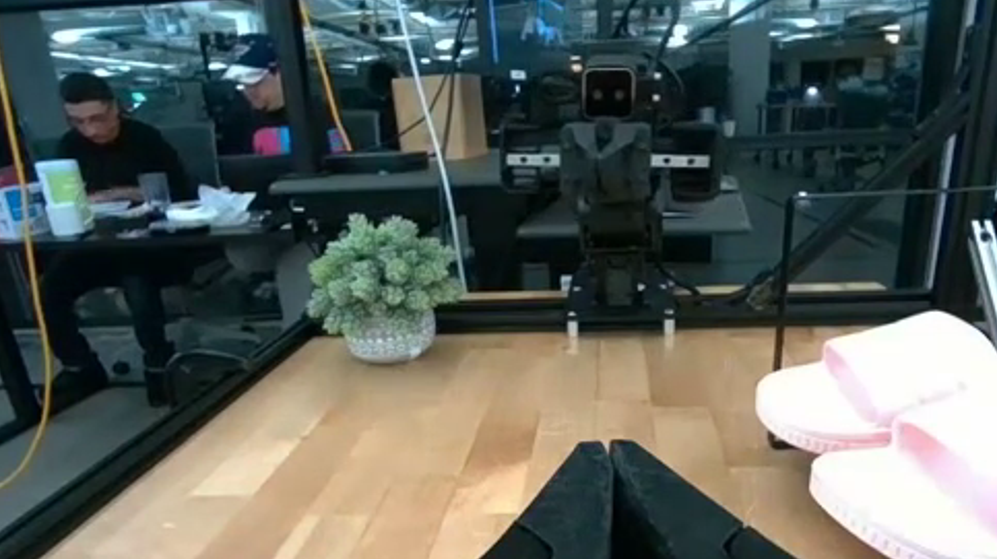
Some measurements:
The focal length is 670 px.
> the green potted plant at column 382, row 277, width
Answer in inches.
5 in
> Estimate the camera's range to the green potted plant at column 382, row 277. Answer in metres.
0.63 m
